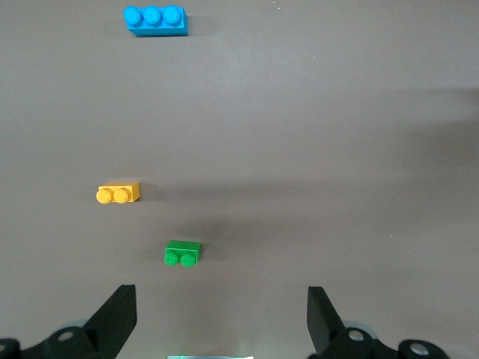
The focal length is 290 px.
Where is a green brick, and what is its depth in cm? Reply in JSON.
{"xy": [182, 253], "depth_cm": 55.5}
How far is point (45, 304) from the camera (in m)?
0.620
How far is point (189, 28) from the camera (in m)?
0.506
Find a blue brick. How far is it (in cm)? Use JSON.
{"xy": [156, 19], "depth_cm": 45.8}
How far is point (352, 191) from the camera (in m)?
0.570
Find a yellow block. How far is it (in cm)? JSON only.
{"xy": [118, 193], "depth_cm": 52.1}
